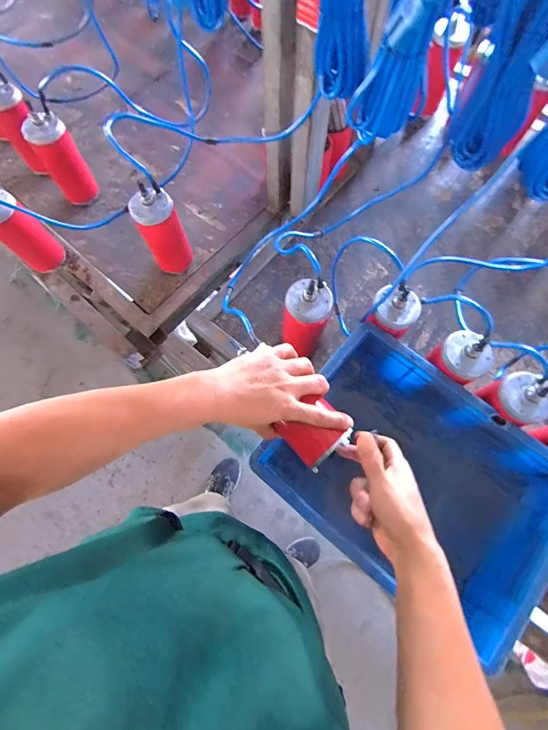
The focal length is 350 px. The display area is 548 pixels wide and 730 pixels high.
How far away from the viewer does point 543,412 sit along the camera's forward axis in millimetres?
683

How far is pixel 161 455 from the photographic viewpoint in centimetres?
140.0

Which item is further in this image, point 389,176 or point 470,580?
point 389,176

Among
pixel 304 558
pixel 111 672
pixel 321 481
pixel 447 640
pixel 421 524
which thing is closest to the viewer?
pixel 111 672

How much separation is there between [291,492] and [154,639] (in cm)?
27.0

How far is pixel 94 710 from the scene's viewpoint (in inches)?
7.04

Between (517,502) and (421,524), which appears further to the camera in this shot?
(517,502)

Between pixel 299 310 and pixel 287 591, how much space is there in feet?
1.271

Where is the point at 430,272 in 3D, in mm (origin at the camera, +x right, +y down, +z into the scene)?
(341, -202, 765)

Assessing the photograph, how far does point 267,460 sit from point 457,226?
681 mm

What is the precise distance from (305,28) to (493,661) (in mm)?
848

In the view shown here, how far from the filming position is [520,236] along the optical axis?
77.8 centimetres

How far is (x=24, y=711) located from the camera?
171 mm

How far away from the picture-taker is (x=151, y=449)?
1.415 metres

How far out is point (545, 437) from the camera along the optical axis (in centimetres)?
53.9

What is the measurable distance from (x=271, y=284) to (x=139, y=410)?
0.470 m

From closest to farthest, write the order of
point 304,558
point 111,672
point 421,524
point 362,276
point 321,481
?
point 111,672 → point 421,524 → point 321,481 → point 362,276 → point 304,558

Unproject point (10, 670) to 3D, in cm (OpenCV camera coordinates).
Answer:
(-13.8, 16.1, 18.5)

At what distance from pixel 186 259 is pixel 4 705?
668 millimetres

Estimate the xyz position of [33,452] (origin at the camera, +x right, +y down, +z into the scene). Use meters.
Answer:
(-0.215, 0.079, 0.315)

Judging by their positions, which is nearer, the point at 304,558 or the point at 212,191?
the point at 212,191

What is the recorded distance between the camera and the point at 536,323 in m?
0.730

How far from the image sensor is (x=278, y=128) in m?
0.621
